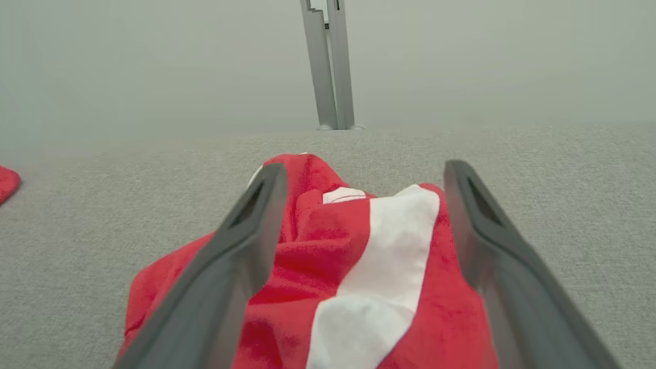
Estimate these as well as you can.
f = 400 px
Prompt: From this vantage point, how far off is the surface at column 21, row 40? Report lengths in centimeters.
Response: Depth: 85.3cm.

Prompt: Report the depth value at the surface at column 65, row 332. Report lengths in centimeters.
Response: Depth: 27.5cm.

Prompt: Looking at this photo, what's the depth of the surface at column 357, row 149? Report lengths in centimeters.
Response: Roughly 43.4cm from the viewpoint.

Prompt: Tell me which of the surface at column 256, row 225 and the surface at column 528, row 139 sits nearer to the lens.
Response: The surface at column 256, row 225 is nearer.

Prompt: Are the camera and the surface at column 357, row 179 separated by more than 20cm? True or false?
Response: true

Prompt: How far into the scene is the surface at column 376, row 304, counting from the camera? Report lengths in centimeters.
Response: That's 16.9cm.

